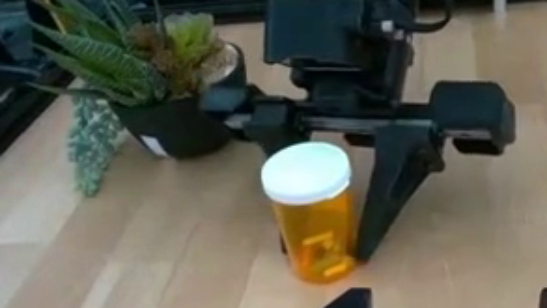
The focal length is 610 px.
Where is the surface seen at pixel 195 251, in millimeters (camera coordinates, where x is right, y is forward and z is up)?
(-45, 375, -59)

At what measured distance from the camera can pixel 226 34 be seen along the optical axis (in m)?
0.655

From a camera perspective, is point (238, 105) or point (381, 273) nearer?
point (381, 273)

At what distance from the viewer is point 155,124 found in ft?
1.421

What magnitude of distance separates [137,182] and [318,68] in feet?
0.577

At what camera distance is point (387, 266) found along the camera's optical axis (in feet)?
1.078

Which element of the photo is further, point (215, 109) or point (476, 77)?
point (476, 77)

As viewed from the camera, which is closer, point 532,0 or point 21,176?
point 21,176

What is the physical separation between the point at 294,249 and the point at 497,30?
343 mm

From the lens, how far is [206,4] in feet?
2.308

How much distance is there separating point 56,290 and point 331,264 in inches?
6.45

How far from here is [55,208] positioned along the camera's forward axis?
0.447 m

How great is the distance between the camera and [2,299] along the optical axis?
1.236 feet

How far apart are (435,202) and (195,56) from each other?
0.192 m

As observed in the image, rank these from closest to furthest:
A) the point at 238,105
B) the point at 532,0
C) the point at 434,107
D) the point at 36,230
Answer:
the point at 434,107
the point at 238,105
the point at 36,230
the point at 532,0

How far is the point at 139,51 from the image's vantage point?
0.413 m

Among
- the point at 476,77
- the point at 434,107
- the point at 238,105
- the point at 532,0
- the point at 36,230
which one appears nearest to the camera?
the point at 434,107

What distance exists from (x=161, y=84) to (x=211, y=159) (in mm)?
71

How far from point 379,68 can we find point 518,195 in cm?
11.6

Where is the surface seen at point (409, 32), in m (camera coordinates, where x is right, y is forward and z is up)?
(0.078, 0.343, 0.069)

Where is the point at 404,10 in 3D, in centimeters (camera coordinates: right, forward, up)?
(7.2, 33.3, 7.9)

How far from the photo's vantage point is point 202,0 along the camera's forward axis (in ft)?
2.348

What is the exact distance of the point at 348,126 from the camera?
1.183ft
